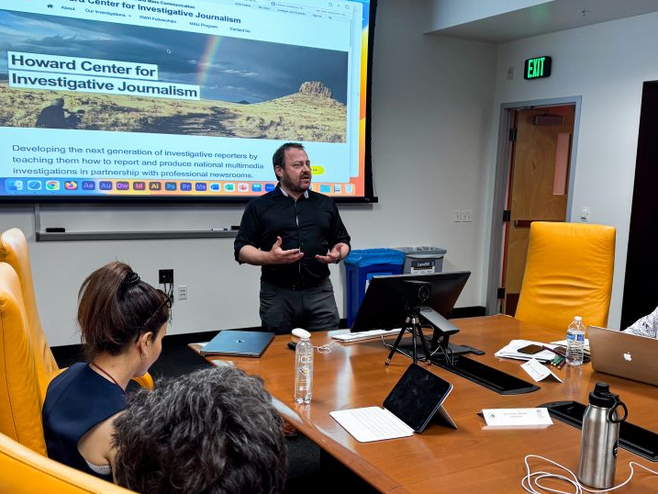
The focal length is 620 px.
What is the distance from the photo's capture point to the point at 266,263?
320 centimetres

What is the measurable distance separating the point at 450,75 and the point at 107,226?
3289 millimetres

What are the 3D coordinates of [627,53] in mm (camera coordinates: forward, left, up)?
(4630, -2257, 1460)

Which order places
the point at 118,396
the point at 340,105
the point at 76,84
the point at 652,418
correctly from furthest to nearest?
the point at 340,105
the point at 76,84
the point at 652,418
the point at 118,396

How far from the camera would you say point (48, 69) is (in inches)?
160

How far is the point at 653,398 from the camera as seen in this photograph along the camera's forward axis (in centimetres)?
202

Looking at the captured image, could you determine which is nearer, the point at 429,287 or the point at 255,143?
the point at 429,287

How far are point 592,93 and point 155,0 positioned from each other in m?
3.40

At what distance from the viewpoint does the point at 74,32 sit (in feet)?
13.5

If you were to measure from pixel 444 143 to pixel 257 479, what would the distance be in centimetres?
522

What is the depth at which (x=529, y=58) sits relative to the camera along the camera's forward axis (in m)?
5.49

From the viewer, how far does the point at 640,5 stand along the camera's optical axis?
425 cm

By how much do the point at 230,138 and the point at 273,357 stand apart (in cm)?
264

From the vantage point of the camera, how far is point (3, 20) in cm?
392

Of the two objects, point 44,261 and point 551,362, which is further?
point 44,261

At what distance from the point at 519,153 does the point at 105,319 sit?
4946mm

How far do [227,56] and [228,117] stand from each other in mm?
448

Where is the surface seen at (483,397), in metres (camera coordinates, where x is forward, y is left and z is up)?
(2.01, -0.51, -0.49)

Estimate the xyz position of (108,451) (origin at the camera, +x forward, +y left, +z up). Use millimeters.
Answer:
(1416, 505, -469)

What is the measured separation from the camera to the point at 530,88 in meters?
5.49

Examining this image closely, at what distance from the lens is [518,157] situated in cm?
578

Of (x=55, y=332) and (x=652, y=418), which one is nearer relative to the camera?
(x=652, y=418)

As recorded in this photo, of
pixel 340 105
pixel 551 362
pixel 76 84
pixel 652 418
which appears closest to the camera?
pixel 652 418
